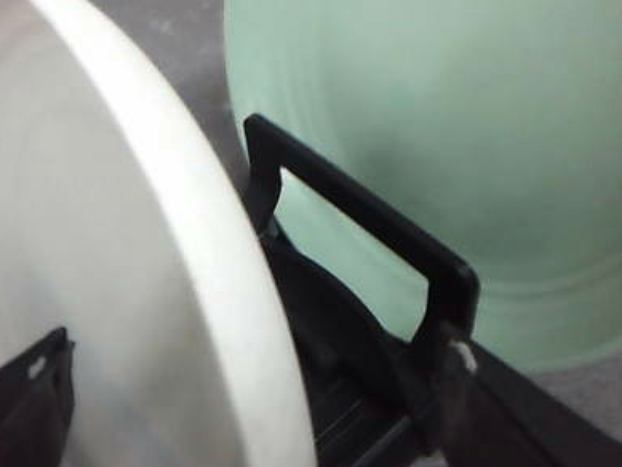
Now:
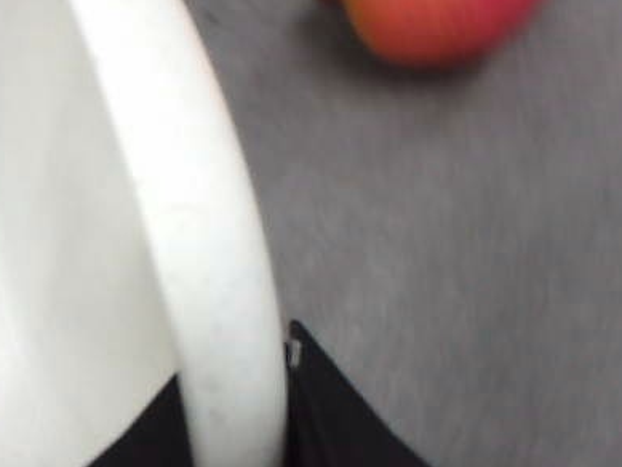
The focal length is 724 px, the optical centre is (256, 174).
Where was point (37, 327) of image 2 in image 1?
out of view
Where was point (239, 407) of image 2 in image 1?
moved
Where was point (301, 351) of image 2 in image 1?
on the gripper
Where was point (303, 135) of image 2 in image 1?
out of view
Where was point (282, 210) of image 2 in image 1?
out of view
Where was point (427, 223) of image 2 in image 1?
out of view
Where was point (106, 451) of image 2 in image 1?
on the gripper
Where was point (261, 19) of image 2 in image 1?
out of view
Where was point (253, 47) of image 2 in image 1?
out of view
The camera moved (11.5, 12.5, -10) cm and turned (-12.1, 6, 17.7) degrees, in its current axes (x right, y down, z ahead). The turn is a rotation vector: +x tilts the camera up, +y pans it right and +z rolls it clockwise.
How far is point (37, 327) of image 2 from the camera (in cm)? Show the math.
Match in image 1: out of view, so can't triangulate
Estimated depth ≈ 21.5 cm
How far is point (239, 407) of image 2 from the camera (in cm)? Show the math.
Match in image 1: it moved, so can't triangulate
Estimated depth ≈ 8.0 cm
